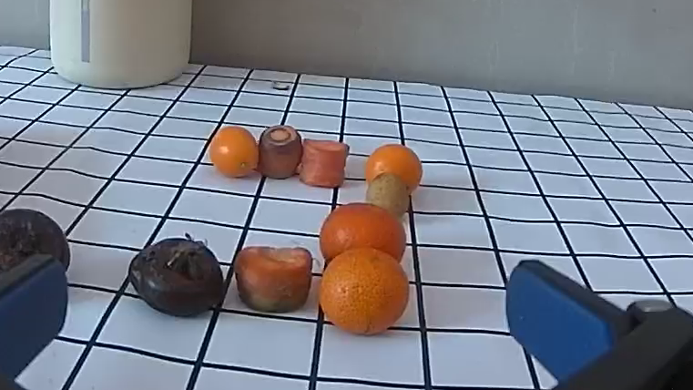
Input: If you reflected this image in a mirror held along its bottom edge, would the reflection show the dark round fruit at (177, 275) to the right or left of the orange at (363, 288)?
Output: Left
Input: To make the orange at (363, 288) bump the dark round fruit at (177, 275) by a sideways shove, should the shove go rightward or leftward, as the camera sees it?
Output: Leftward
